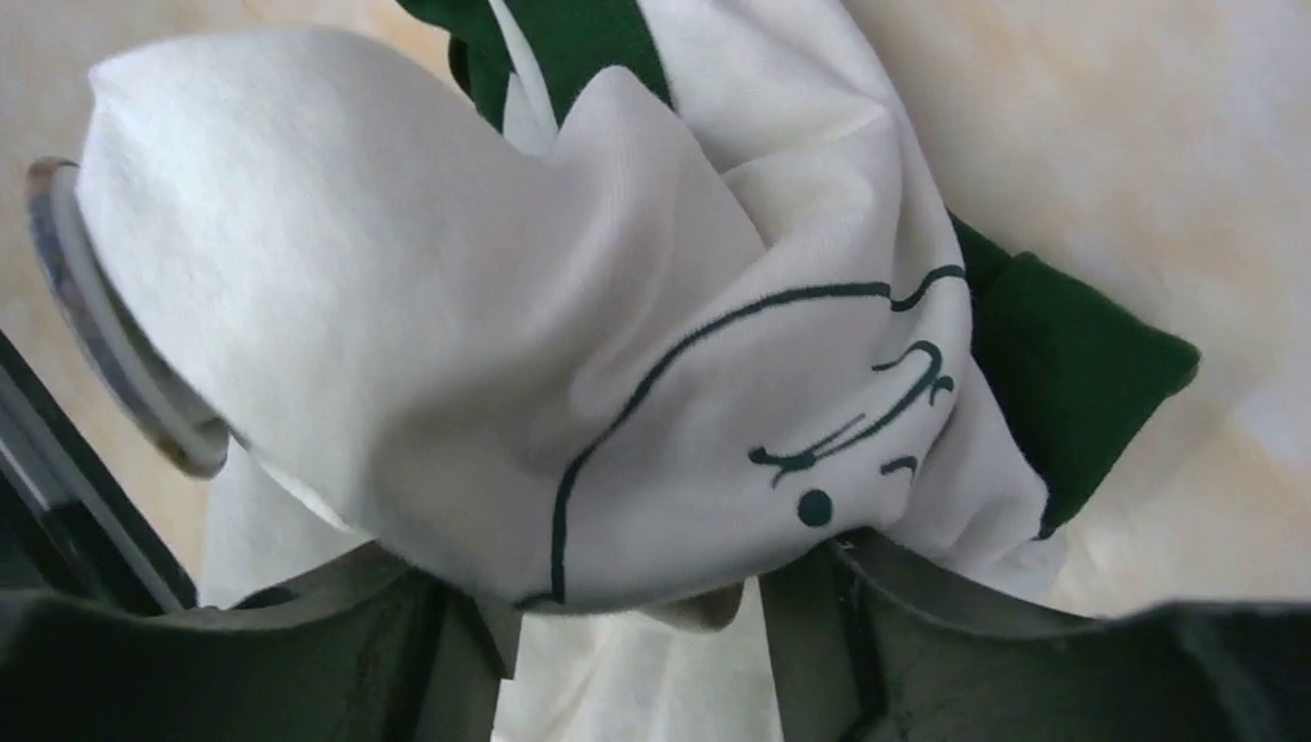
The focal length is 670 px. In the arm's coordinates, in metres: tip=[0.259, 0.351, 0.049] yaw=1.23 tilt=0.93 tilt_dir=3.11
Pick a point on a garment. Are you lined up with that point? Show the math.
Garment: pixel (464, 309)
Going straight down, the gripper lands at: (684, 453)
Error right in the picture ≈ 0.007 m (as if seen from straight overhead; perspective puts the point's pixel left of the landing spot)
Error up in the picture ≈ 0.029 m
Picture right, in the arm's axes = (cos(yaw), sin(yaw)) = (cos(1.23), sin(1.23)) = (0.334, 0.942)
Picture up, in the arm's axes = (-sin(yaw), cos(yaw)) = (-0.942, 0.334)
Move = error right * picture right + error up * picture up = 0.007 * (0.334, 0.942) + 0.029 * (-0.942, 0.334) = (-0.025, 0.016) m
New position = tip + move = (0.259, 0.351) + (-0.025, 0.016) = (0.234, 0.367) m
Length of the move = sqrt((-0.025)^2 + 0.016^2) = 0.030 m
Lined up (within 0.02 m)? 0.030 >= 0.02, so no
